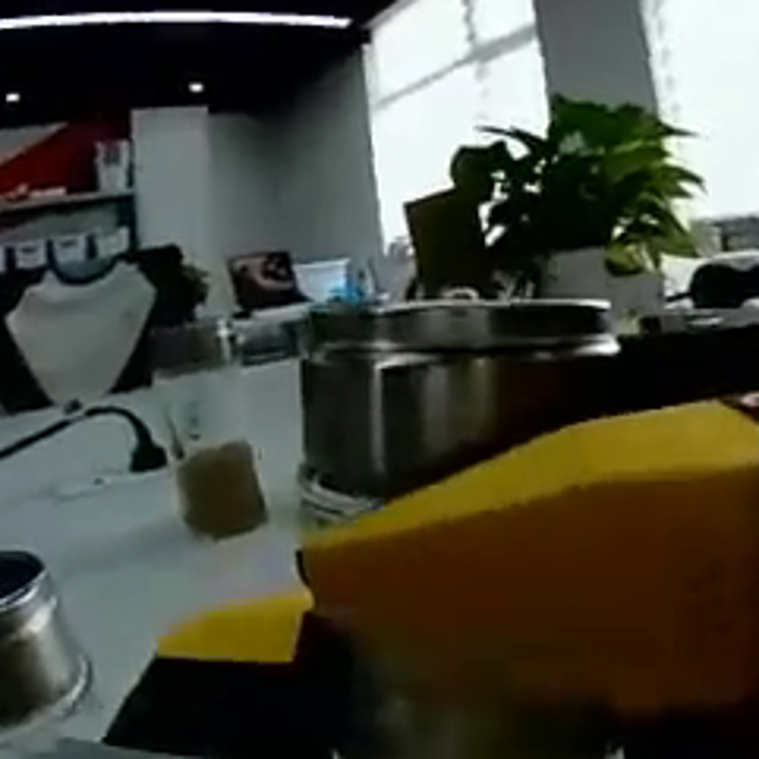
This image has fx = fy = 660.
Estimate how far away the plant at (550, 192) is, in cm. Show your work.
Real size ≈ 31.7 cm
Edges: (476, 206), (683, 168)
Apparent size = √((683 - 476)² + (206 - 168)²) = 210 px
Depth = focal length × real size / apparent size = 660 × 31.7 / 210 = 99.6 cm
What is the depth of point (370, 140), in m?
4.403
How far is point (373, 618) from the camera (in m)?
0.058
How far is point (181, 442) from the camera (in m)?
0.338
